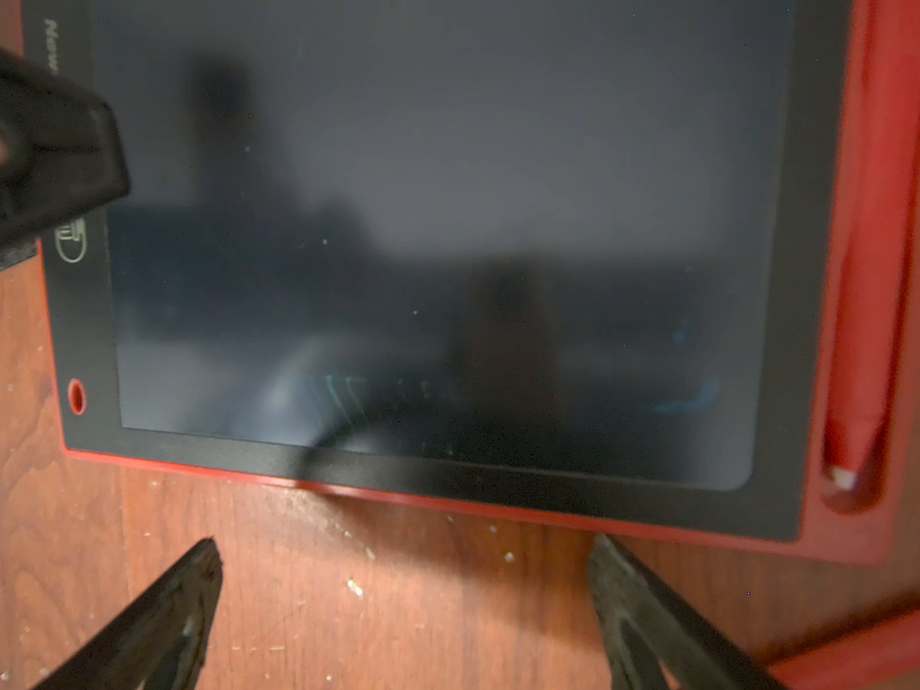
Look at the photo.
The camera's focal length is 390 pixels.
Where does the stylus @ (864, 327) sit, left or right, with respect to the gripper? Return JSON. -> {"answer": "right"}
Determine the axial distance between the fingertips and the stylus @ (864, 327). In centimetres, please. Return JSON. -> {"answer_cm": 0.6}
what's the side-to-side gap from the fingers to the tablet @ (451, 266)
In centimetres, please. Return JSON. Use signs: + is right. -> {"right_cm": 0.9}
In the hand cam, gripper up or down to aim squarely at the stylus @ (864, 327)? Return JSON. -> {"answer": "up"}
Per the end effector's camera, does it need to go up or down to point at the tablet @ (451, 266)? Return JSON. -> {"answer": "up"}
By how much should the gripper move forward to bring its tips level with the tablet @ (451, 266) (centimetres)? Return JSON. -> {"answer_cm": 2.7}
